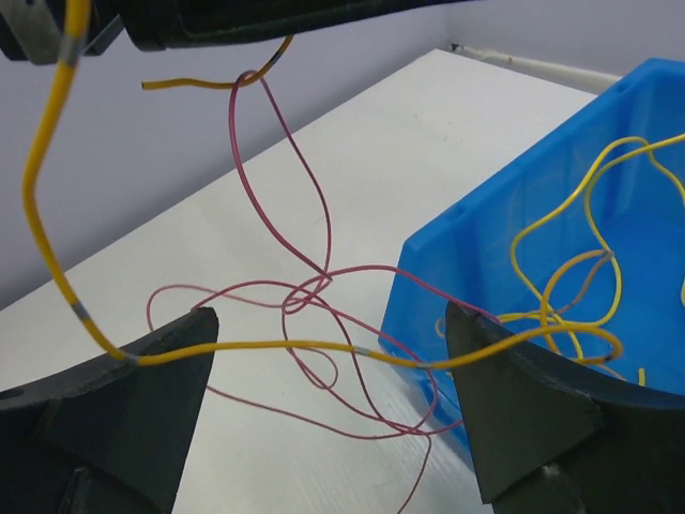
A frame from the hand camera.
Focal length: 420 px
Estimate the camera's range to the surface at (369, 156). 18.6 inches
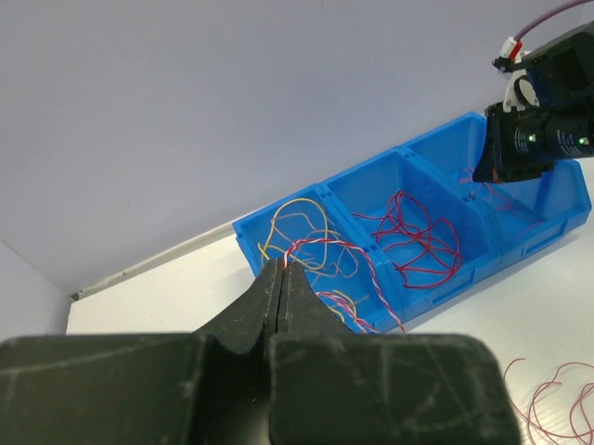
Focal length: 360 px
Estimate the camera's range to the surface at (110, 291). 27.4 inches
